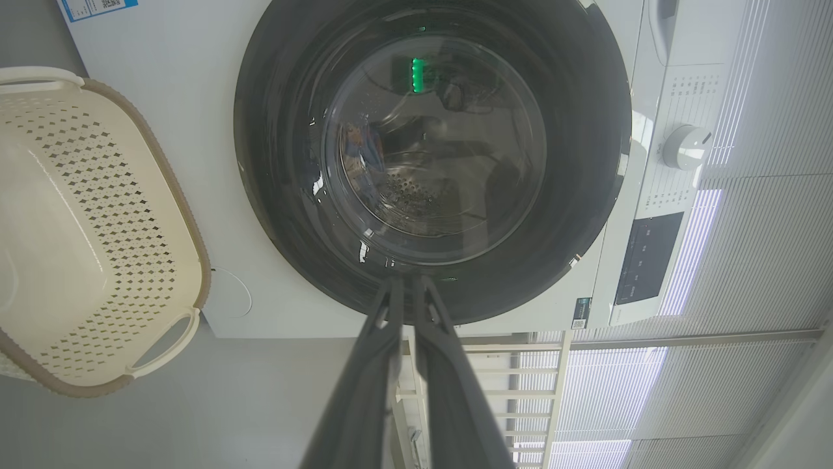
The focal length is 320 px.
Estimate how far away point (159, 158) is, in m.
0.371
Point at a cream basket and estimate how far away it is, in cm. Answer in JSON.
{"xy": [105, 272], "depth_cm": 41.0}
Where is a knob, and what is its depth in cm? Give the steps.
Pixel: (686, 147)
Edges: (681, 169), (692, 125)
Apparent size = sqrt((692 - 681)^2 + (169 - 125)^2) = 45 px
Physical size: about 5.4 cm
Distance = focal length * physical size / apparent size = 320 * 5.4 / 45 = 38.4 cm
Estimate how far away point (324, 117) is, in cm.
39.1
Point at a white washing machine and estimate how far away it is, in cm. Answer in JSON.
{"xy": [412, 126], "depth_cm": 40.7}
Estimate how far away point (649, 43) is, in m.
0.343
